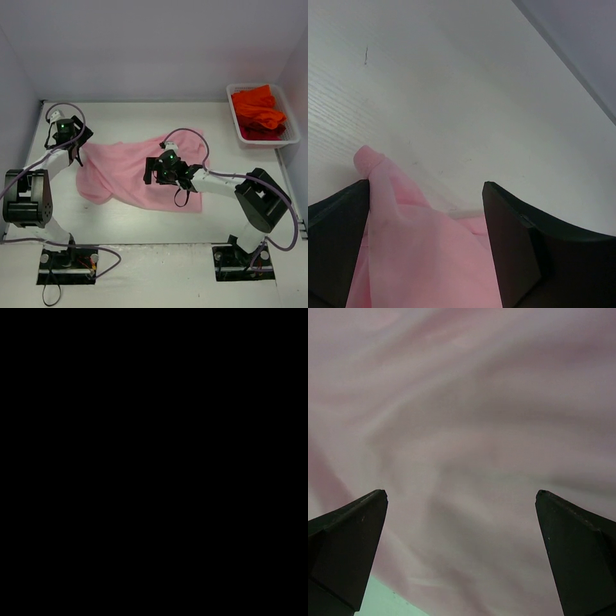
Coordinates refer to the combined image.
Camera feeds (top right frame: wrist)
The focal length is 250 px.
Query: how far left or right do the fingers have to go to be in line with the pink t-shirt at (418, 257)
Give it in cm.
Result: Left by 1.2 cm.
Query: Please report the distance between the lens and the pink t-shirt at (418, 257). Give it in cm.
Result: 25.7 cm.
